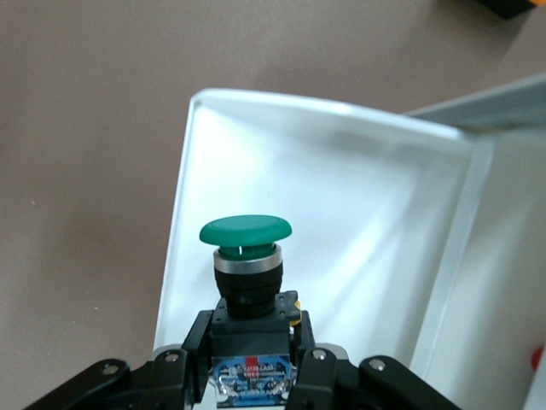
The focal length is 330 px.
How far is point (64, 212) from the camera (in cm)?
28.8
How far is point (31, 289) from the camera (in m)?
0.30
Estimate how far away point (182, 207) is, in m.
0.21
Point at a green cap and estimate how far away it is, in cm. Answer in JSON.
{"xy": [243, 237], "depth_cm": 12.9}
